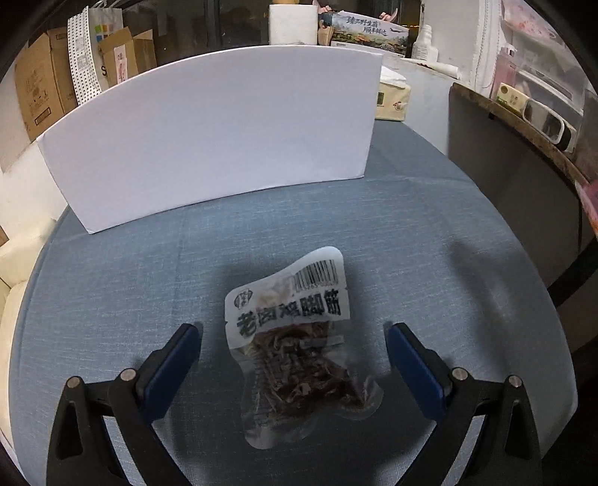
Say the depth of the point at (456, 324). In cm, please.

11.5 centimetres or so.

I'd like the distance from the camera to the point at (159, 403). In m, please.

It's about 0.061 metres away.

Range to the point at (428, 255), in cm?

That's 14.7 centimetres.

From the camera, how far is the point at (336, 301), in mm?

It's about 116 millimetres away.

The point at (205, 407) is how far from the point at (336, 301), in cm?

8.7 centimetres

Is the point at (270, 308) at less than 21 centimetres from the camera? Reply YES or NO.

YES

